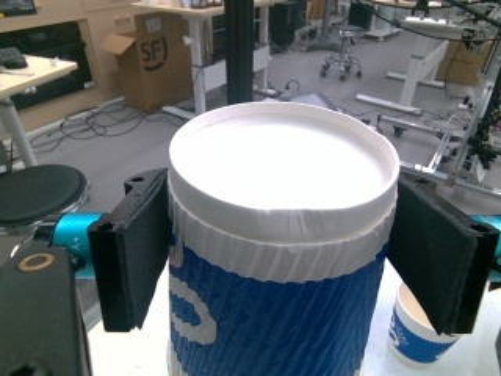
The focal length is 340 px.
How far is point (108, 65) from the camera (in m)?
2.60
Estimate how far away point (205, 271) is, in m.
0.08
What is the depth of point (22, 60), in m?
1.35
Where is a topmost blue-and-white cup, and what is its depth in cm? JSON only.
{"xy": [281, 259], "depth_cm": 7.0}
